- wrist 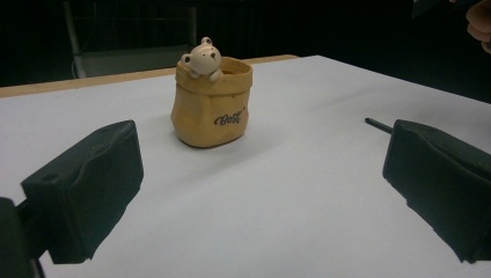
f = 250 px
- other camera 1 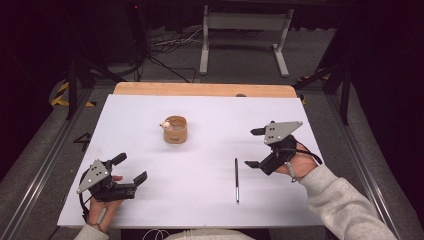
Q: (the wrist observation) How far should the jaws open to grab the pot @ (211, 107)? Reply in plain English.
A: The pot @ (211, 107) measures 7.3 cm across.
